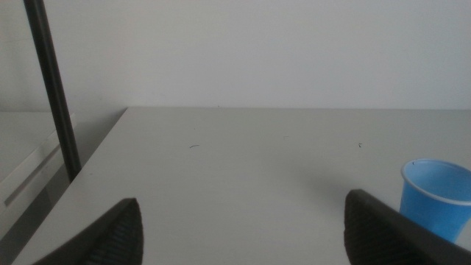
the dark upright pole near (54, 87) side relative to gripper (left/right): Left.
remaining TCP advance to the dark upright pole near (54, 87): 11.7 inches.
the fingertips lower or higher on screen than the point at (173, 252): Higher.
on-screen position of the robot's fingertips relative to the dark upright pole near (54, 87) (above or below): Below.
